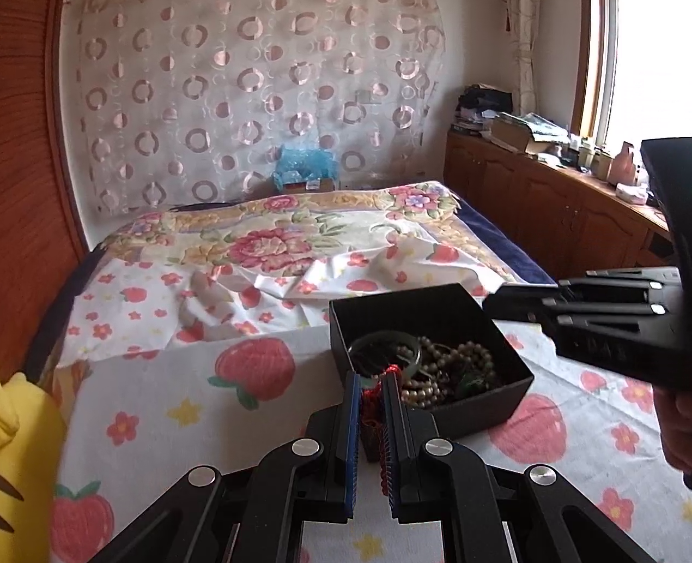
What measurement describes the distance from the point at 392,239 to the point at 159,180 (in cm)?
150.8

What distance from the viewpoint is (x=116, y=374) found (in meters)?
0.273

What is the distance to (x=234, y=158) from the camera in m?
1.823

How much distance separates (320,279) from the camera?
87.8 cm

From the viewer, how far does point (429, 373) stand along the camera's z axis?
10.44 inches

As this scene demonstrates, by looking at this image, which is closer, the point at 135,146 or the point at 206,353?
the point at 206,353

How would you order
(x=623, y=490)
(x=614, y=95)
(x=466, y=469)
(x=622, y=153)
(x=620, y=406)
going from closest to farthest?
(x=466, y=469)
(x=623, y=490)
(x=620, y=406)
(x=622, y=153)
(x=614, y=95)

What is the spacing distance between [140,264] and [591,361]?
1.087 m

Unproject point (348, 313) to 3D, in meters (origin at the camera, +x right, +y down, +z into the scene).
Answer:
(0.003, 0.028, 0.291)

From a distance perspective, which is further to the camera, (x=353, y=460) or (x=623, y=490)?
(x=623, y=490)

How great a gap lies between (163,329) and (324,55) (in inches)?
67.63

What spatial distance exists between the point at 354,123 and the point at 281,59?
2.000 feet

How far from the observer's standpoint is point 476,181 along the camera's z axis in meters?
1.907

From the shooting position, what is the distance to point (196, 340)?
0.676m

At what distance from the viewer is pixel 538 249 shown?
150.3 centimetres

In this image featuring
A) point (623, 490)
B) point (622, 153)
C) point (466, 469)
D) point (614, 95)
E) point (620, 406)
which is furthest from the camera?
point (614, 95)

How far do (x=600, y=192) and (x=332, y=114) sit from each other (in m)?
1.525

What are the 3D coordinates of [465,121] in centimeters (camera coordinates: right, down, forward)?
(77.2, -107.5, 194.7)

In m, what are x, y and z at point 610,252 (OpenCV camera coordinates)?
(1.091, -0.138, 1.072)

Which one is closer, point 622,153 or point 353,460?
point 353,460

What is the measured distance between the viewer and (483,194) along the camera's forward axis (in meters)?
1.863

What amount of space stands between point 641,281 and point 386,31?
2.086 meters

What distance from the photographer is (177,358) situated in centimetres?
29.8
